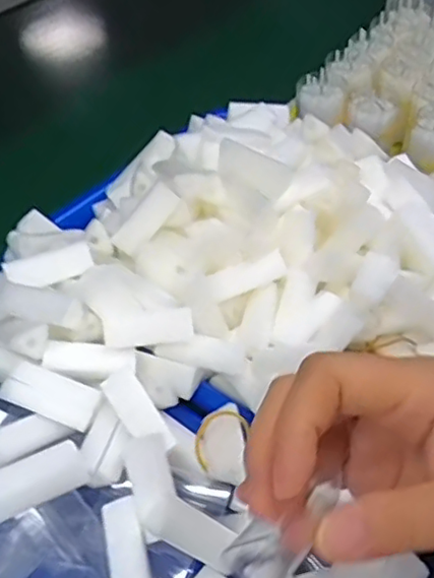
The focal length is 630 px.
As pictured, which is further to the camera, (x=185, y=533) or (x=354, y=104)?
(x=354, y=104)

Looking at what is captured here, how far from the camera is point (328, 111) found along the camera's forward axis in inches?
19.99

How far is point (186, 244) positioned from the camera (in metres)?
0.371

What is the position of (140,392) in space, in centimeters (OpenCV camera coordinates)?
(-3.6, 5.0, 30.3)

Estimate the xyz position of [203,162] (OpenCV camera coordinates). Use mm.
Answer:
(-7, -77, 397)

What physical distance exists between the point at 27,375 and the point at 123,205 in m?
0.132

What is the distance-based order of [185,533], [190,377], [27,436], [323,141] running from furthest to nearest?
1. [323,141]
2. [190,377]
3. [27,436]
4. [185,533]

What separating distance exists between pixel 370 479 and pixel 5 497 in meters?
0.149

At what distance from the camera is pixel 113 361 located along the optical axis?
32.8 centimetres

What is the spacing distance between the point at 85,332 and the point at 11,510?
3.89 inches

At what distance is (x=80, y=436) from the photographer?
0.299m

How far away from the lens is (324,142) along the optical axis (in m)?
0.409

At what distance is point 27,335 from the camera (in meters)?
0.313

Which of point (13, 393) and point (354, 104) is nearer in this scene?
point (13, 393)

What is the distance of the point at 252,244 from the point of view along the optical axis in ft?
1.191

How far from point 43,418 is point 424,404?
0.182 metres

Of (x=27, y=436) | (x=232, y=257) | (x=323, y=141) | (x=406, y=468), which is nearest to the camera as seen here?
(x=406, y=468)

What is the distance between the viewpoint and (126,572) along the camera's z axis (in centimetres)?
26.5

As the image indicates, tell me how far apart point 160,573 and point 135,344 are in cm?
11.4

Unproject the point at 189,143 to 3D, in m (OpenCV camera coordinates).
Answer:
(-0.017, -0.091, 0.413)

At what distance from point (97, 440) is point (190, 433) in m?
0.048

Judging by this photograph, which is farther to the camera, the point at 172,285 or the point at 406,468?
the point at 172,285

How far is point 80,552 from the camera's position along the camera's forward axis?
0.938 feet
